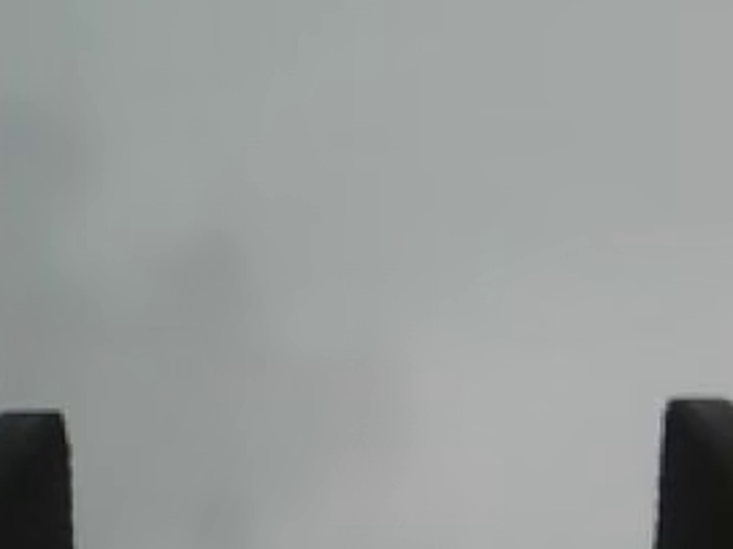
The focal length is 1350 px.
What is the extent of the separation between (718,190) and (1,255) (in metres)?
0.210

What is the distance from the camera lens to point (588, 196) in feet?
1.299

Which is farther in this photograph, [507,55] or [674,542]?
[507,55]

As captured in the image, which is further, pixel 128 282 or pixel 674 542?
pixel 128 282

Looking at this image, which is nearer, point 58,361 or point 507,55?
point 58,361

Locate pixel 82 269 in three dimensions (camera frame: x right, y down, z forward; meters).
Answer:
(-0.083, -0.002, 0.395)

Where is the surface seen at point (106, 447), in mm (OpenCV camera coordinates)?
(-70, 46, 368)

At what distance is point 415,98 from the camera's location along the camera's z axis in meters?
0.416

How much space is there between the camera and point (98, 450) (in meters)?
0.368

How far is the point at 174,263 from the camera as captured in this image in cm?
39.4

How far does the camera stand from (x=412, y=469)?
1.183 feet

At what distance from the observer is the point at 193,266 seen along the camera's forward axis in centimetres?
39.3

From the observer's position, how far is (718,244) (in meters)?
0.386

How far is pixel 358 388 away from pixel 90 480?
0.075 m

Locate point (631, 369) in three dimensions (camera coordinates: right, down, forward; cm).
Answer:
(7.1, 2.5, 37.0)

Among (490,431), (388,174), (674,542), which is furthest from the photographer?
(388,174)

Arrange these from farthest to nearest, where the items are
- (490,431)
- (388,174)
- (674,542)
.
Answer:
(388,174) > (490,431) > (674,542)

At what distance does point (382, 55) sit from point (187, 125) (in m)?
0.066

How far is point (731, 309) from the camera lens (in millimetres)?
376

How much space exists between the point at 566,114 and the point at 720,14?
6.2cm

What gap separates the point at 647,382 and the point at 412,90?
0.381ft

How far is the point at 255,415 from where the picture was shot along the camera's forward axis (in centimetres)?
37.0

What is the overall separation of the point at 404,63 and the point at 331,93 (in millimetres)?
25
